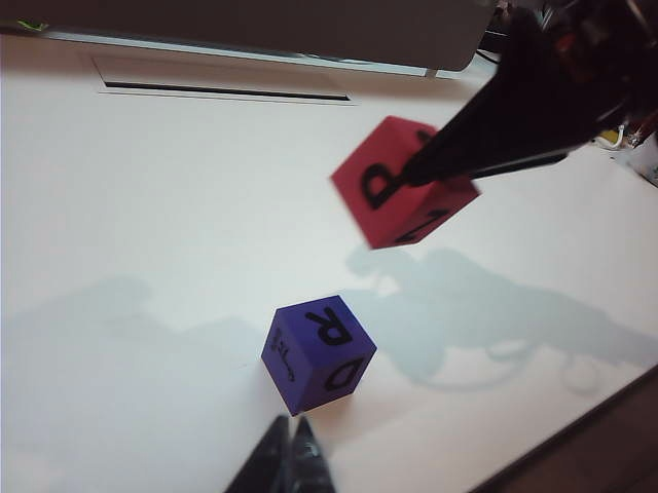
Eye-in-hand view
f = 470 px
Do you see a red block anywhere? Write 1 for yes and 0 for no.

1

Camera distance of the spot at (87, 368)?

Approx. 11.6 inches.

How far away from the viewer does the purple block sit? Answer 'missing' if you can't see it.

Approx. 11.3 inches.

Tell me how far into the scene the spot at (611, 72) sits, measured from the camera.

Approx. 8.1 inches.

